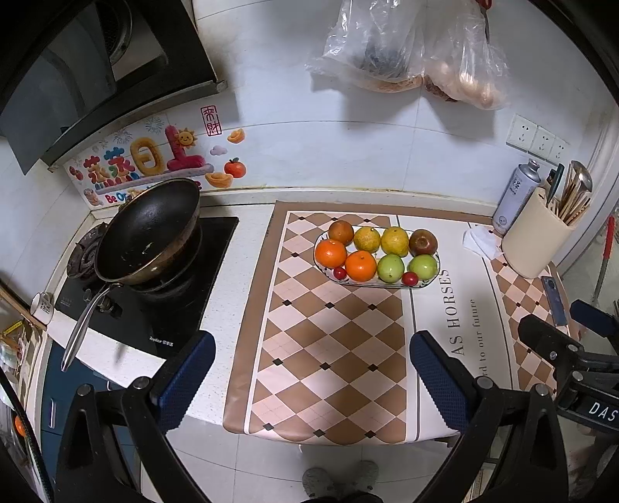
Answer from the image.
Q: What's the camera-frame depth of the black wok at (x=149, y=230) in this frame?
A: Approximately 20.5 in
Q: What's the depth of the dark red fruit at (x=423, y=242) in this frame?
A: Approximately 17.8 in
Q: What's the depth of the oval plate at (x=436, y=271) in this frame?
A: Approximately 17.0 in
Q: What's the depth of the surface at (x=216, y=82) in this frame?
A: Approximately 12.5 in
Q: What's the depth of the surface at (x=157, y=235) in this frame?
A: Approximately 20.4 in
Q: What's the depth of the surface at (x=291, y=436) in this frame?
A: Approximately 12.2 in
